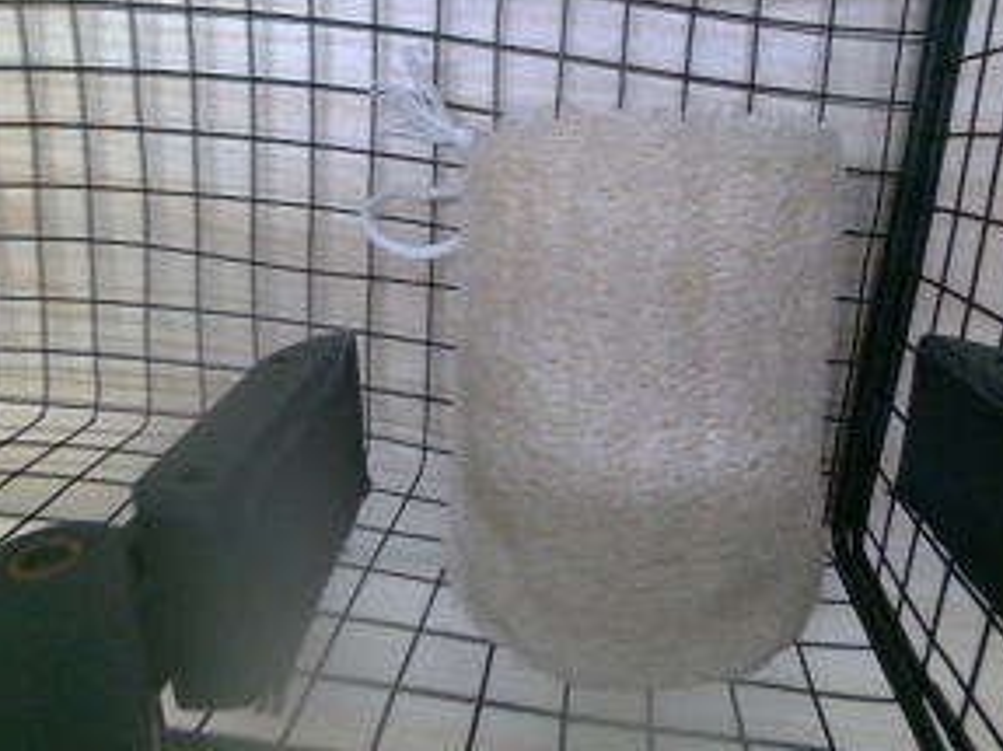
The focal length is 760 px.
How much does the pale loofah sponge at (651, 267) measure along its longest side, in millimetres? 78 mm.
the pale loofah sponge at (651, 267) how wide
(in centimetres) 5.2 cm.
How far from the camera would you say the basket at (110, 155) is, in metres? 0.167 m.
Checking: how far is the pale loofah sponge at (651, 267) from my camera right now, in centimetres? 9.7 cm.
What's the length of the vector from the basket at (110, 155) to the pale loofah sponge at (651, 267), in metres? 0.135 m.
